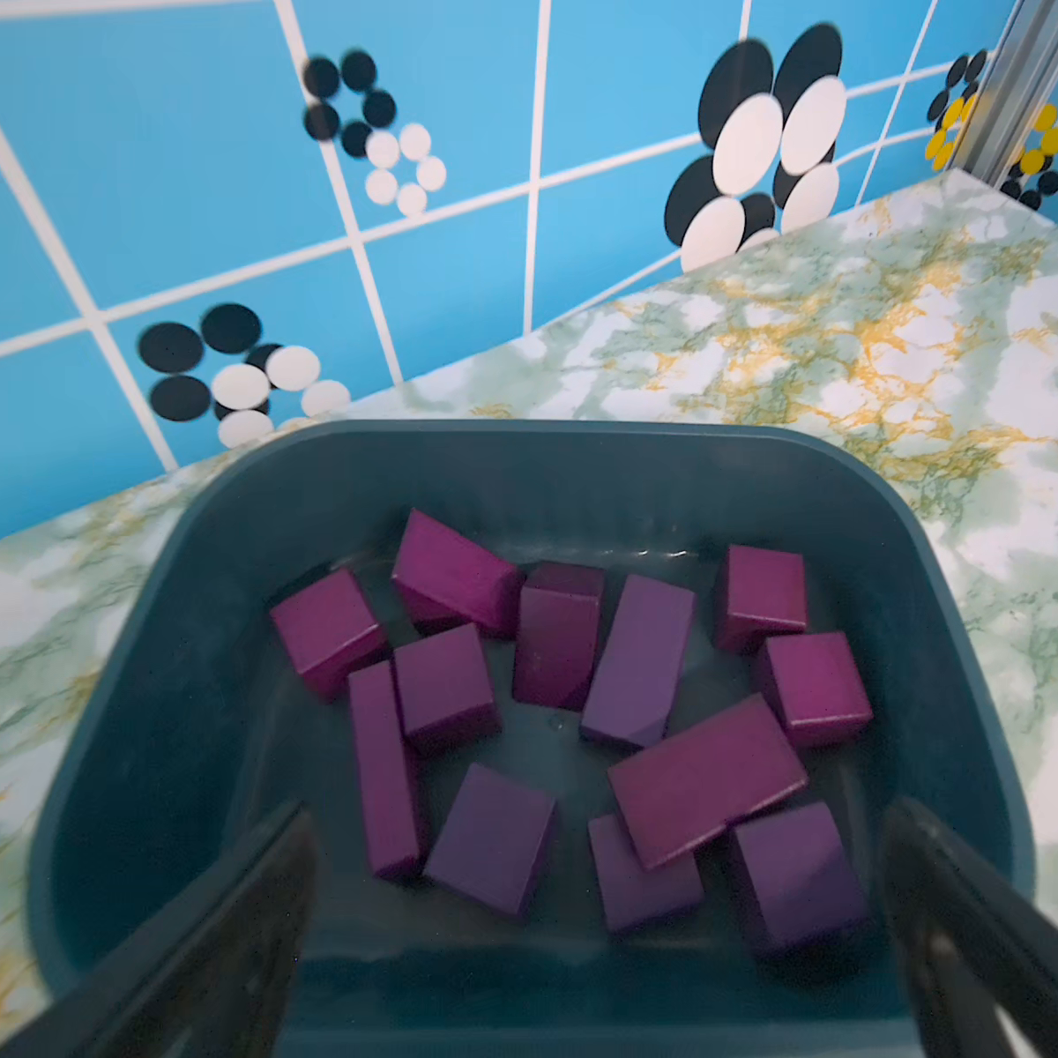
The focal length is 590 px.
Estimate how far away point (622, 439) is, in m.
0.216
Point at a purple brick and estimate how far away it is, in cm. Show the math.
Position in the image: (496, 835)
Opposite edges: (447, 819), (544, 862)
Apparent size = sqrt((544 - 447)**2 + (862 - 819)**2) = 106 px
True size ~ 3.1 cm
Depth = focal length * true size / apparent size = 590 * 3.1 / 106 = 17.3 cm
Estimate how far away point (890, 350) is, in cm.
34.7
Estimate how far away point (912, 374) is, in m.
0.336
